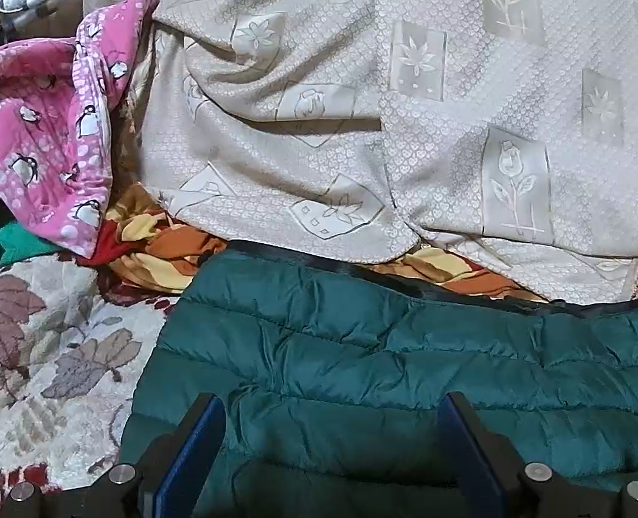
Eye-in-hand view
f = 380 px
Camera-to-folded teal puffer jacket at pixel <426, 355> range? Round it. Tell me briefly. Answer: Roughly 19 cm.
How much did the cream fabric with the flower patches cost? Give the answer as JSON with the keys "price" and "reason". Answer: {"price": null, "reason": "The photo doesn't show what the fabric cost."}
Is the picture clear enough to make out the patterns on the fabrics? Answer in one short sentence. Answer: Yes, it's clear enough to make out the flowers and other prints on the fabrics.
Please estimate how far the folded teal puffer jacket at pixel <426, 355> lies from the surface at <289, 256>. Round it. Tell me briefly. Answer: My estimate is 11 cm.
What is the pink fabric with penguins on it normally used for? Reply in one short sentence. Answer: Soft printed fabric like that is normally used for clothing or bedding.
